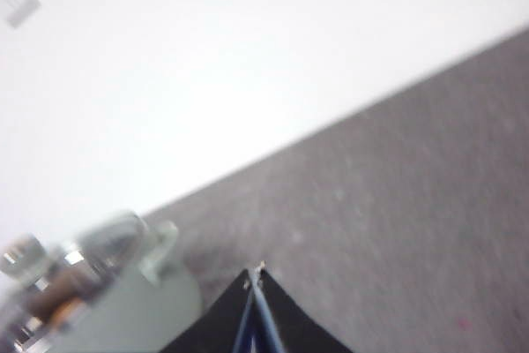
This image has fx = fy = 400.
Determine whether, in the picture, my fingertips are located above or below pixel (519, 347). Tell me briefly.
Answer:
The fingertips appear above pixel (519, 347) in the picture.
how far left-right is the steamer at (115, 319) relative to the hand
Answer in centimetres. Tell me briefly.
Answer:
Roughly 12.5 cm left.
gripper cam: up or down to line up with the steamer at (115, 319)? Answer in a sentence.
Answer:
Shift down, then it points at the steamer at (115, 319).
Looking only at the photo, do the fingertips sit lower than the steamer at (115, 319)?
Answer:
No.
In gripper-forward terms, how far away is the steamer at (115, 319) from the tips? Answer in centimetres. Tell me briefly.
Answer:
Close to 18.5 cm.
